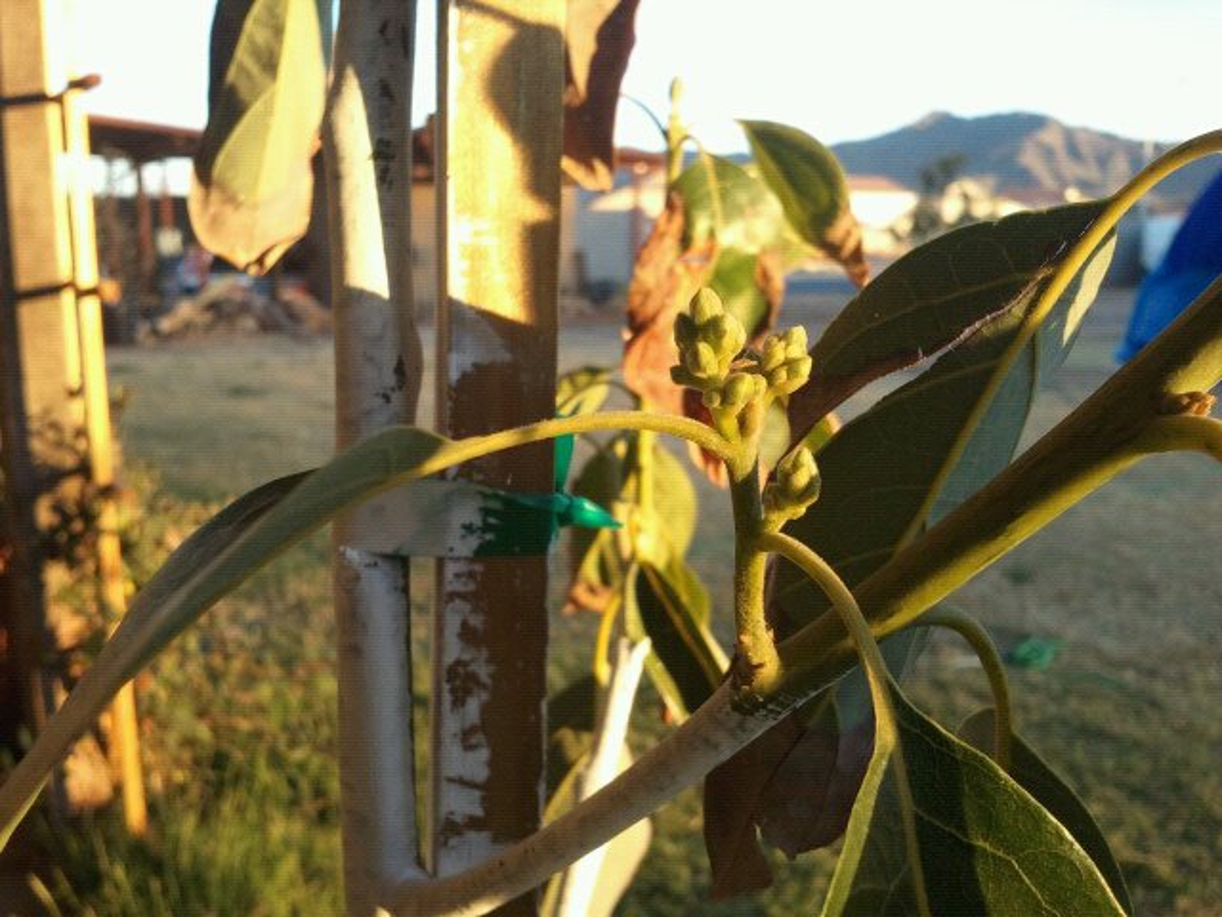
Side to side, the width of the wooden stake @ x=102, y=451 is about 3 cm.
